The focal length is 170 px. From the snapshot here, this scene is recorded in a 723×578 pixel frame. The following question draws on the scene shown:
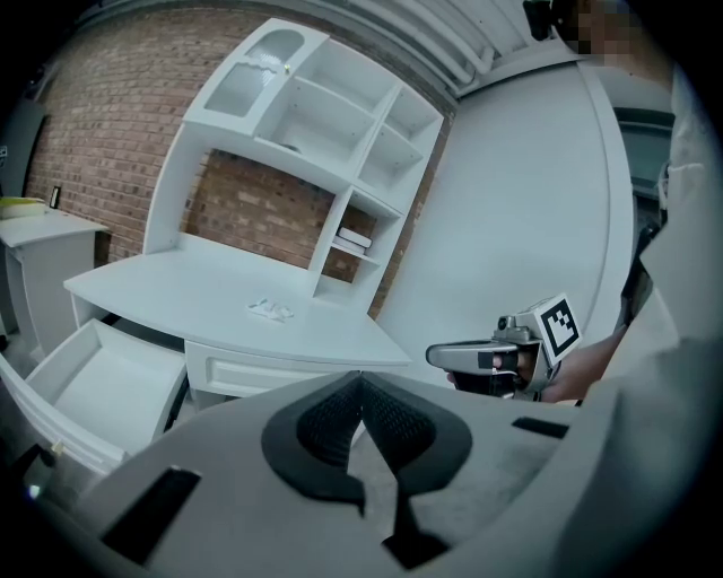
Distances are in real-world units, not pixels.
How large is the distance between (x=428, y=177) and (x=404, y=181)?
46.4 centimetres

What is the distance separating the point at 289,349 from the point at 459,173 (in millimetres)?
1319

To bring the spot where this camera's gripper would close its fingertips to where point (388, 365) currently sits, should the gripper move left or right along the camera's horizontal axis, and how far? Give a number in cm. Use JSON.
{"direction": "right", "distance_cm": 7.3}

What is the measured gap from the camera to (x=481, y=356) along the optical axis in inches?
6.48

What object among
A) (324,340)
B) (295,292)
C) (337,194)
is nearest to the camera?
(324,340)

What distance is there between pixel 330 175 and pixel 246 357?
0.665 meters

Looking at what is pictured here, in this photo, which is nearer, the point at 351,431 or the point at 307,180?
the point at 351,431

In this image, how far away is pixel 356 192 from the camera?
0.638 m

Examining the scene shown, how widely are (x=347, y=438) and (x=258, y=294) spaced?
57.7cm

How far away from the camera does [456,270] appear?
2.763 feet

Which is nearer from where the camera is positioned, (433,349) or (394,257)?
(433,349)

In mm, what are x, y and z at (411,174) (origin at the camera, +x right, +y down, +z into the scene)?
(255, -580, 750)

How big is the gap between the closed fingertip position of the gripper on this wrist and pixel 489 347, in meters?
0.153

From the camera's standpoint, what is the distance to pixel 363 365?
1.453ft

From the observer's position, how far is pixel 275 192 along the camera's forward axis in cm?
74.6

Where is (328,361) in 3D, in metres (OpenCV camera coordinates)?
(-0.080, 0.177, 0.392)

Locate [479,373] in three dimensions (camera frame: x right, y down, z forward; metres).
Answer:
(0.137, 0.098, 0.163)

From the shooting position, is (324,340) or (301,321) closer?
(324,340)

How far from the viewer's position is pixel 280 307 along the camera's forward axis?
1.554 ft

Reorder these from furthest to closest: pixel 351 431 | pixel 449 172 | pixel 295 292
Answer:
pixel 449 172
pixel 295 292
pixel 351 431

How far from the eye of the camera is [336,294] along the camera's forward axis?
2.934ft

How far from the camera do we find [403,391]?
8.0 centimetres

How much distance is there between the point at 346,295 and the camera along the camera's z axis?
92.3 cm

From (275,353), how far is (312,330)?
0.156 meters

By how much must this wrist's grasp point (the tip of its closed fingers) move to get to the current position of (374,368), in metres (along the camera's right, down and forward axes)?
(0.030, 0.177, 0.355)

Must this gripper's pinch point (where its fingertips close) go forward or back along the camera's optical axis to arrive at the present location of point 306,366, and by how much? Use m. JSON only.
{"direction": "forward", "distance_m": 0.261}

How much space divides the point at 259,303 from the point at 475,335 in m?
0.881
